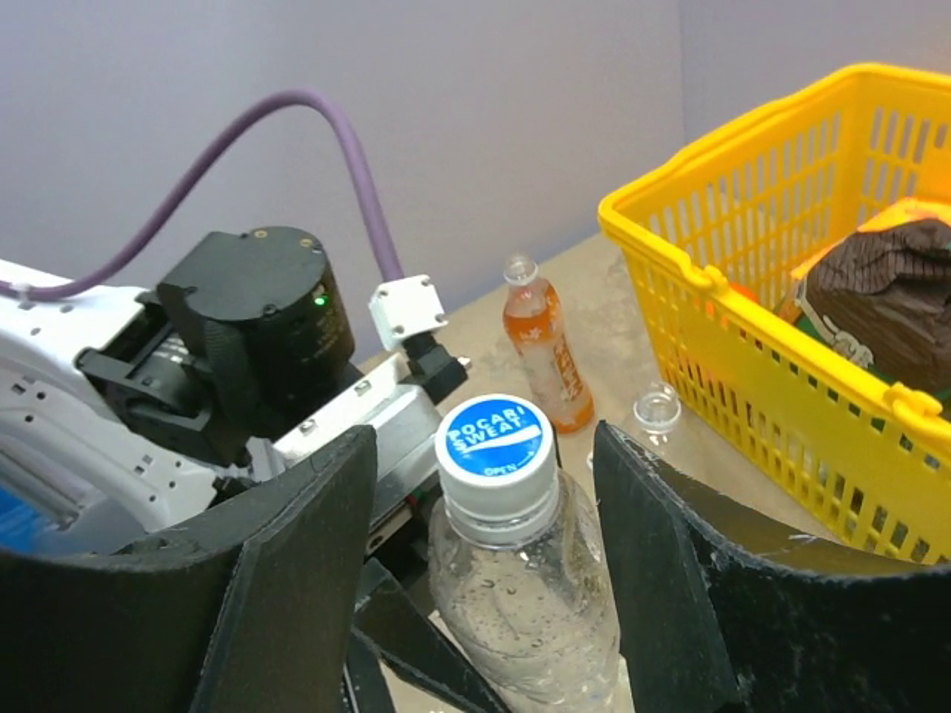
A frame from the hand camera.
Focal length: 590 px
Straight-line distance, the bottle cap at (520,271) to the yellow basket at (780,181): 284 mm.
